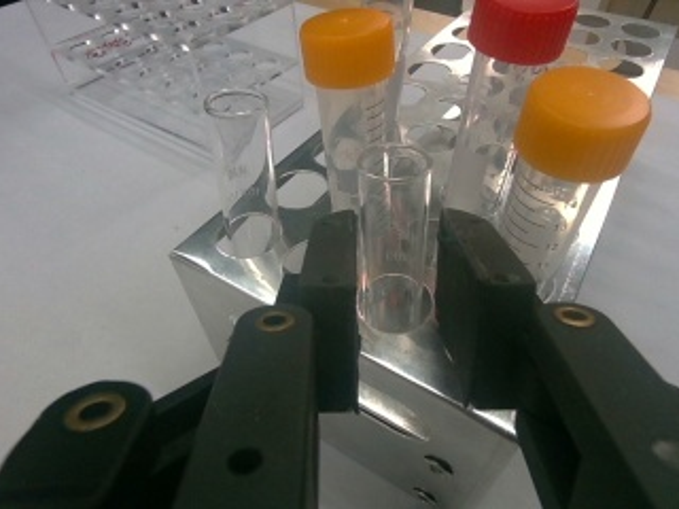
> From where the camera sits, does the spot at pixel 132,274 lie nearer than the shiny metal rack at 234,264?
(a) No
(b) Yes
a
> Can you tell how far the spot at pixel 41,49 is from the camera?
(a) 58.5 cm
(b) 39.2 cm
b
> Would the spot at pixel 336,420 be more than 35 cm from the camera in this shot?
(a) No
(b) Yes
a
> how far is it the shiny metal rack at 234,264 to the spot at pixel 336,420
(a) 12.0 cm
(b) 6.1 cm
b
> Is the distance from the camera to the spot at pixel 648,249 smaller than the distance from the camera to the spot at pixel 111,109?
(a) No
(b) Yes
b
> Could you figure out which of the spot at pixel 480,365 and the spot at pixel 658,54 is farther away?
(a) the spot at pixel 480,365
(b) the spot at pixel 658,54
b
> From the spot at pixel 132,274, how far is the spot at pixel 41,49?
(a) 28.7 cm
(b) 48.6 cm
a
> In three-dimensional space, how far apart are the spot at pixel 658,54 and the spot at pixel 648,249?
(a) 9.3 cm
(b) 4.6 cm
a
